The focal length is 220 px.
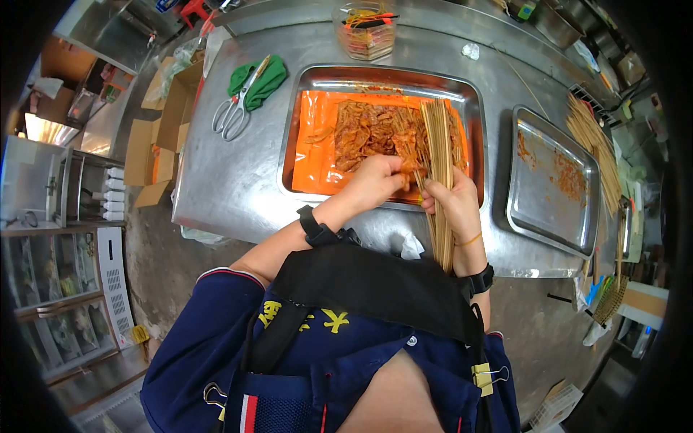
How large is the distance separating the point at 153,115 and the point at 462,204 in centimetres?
238.2

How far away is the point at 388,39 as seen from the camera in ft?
1.20

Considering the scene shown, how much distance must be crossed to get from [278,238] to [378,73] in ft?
1.24

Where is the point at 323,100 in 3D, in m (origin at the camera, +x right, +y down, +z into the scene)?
(-0.032, -0.230, 0.411)

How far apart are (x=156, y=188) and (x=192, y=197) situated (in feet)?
2.64

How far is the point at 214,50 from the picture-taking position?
1.638 ft

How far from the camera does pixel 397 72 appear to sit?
0.39 m

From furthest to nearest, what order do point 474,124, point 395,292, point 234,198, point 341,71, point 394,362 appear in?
point 234,198, point 341,71, point 474,124, point 395,292, point 394,362

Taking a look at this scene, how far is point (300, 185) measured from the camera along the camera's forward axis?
40.7 centimetres

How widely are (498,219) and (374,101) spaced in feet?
1.16

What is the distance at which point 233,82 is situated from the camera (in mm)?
449

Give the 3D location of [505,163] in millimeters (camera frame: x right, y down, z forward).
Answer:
(370, -112, 381)

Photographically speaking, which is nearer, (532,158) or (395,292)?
(395,292)

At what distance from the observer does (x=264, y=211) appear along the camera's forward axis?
1.418 feet

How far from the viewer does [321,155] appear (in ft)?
1.36

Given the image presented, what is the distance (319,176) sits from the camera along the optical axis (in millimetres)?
410

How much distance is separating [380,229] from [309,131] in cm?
23.7

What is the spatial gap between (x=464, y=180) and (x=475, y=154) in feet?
0.49

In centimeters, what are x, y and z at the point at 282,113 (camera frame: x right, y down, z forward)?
(-12.6, -22.3, 44.9)

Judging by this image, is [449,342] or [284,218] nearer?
[449,342]

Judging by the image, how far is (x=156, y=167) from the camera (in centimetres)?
104.4

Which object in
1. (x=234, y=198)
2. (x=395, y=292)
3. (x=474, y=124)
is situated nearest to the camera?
(x=395, y=292)

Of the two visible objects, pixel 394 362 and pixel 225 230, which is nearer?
pixel 394 362
